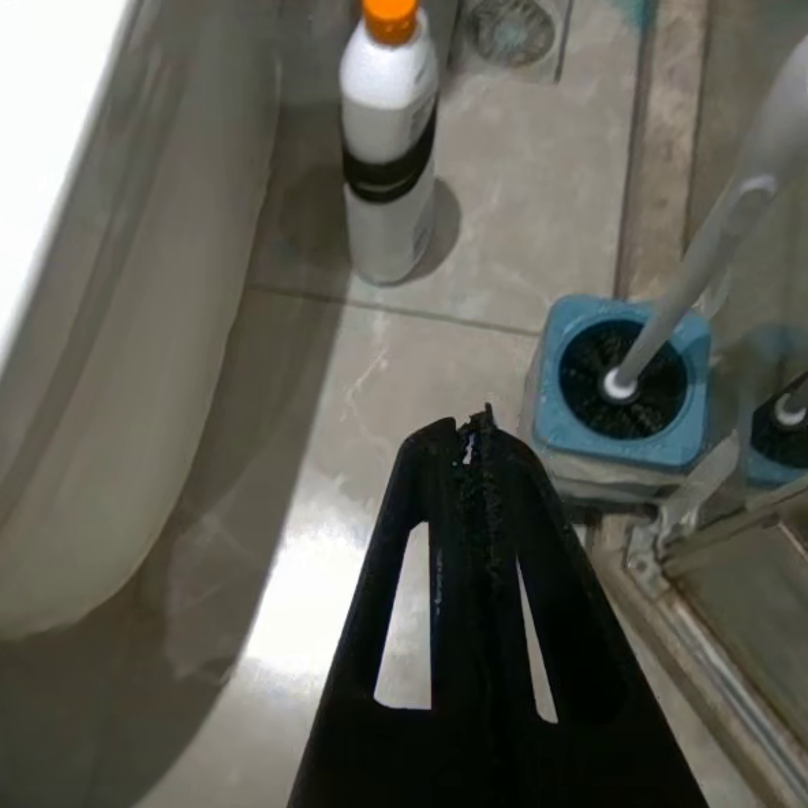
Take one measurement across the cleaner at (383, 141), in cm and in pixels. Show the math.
Physical size ~ 6.0 cm
Edges: (343, 141), (433, 141)
Size in the image = 433 - 343 = 90 px
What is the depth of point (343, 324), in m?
0.719
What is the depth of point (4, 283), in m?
0.299
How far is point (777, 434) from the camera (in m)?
0.422
